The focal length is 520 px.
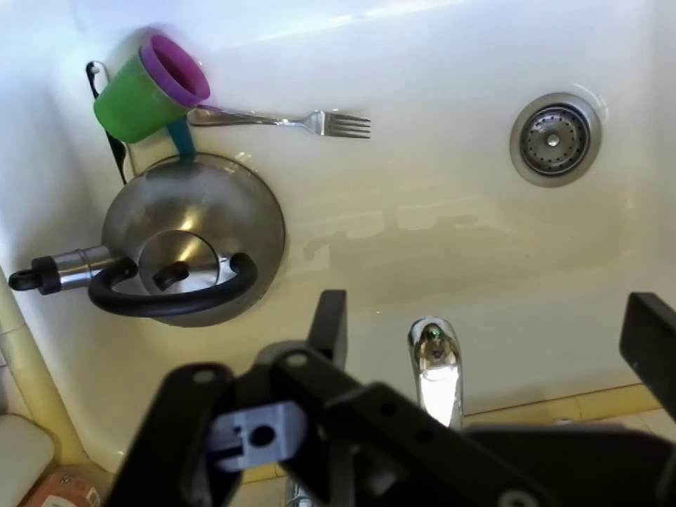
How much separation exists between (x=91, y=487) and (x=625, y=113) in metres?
0.718

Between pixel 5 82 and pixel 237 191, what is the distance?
23.4 centimetres

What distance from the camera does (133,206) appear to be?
54.8cm

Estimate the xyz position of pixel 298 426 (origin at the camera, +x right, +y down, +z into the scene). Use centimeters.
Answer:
(-0.9, 3.9, 11.8)

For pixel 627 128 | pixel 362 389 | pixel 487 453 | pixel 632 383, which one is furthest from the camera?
pixel 627 128

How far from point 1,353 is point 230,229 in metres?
0.238

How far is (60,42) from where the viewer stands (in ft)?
1.868

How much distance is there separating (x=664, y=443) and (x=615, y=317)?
57.9 centimetres

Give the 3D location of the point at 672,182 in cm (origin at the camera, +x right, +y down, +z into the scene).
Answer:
(38.9, -8.3, 57.0)

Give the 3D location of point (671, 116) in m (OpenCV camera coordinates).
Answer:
(0.373, -0.154, 0.548)

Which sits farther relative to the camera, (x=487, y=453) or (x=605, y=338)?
(x=605, y=338)

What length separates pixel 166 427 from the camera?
95 millimetres

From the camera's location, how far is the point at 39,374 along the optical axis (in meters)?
0.538

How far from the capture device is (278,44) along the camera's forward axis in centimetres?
57.9

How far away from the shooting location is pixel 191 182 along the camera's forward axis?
1.843 feet

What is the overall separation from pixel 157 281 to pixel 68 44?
285 mm

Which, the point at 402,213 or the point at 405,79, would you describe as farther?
the point at 402,213

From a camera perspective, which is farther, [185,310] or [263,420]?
[185,310]

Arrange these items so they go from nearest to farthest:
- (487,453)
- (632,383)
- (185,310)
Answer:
(487,453) < (185,310) < (632,383)

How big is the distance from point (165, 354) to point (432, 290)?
35.5 centimetres

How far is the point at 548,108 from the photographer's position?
59.4 centimetres

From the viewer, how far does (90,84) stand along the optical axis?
0.593 metres

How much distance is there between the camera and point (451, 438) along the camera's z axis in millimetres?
82
